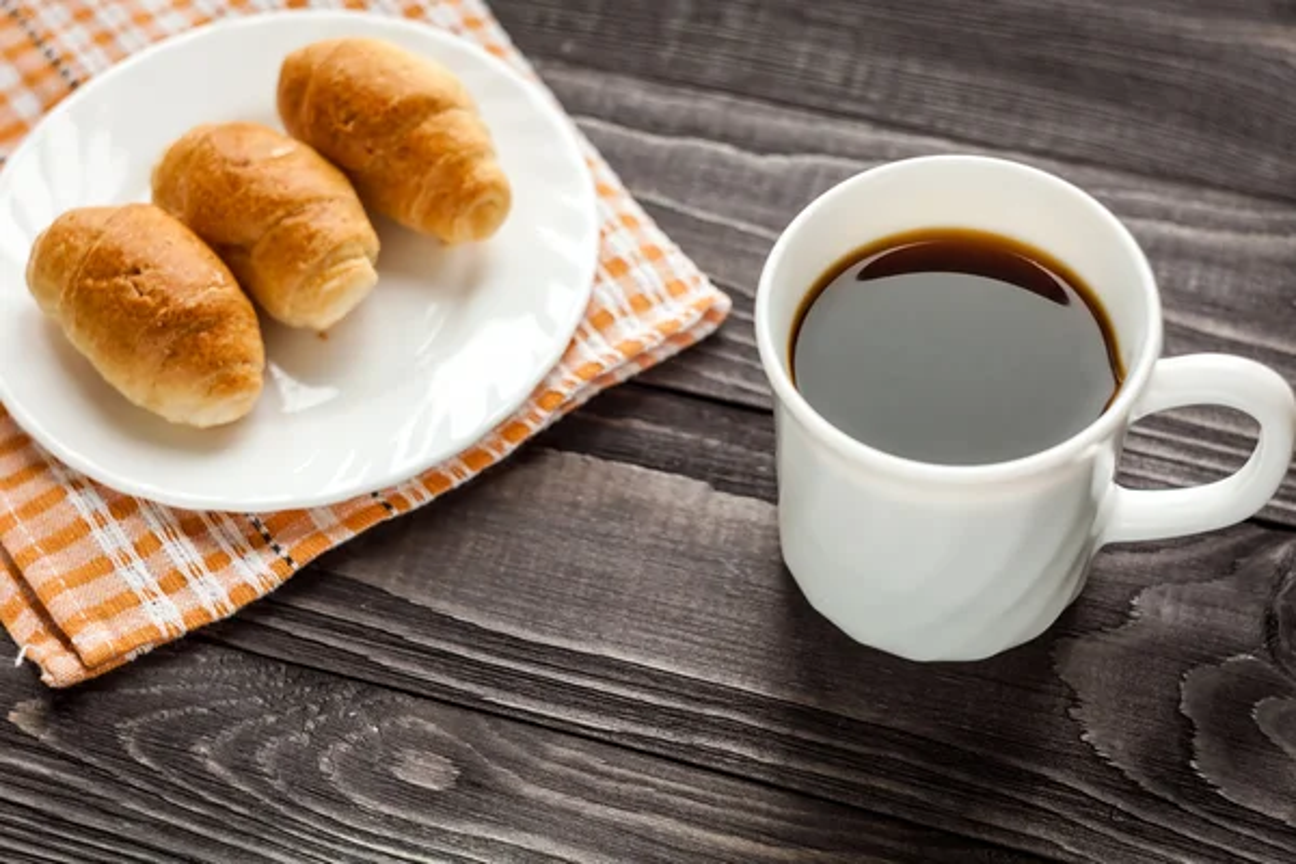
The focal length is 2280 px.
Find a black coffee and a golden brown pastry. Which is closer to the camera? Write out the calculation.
Black coffee: at (955, 346), depth ~ 49.5 cm
Golden brown pastry: at (152, 312), depth ~ 54.8 cm
Depths: 49.5 < 54.8
Closer to the camera: black coffee
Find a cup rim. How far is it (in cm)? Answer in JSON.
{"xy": [955, 469], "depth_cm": 45.2}
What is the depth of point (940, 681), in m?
0.525
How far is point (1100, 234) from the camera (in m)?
0.488
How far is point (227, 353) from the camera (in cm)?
54.8
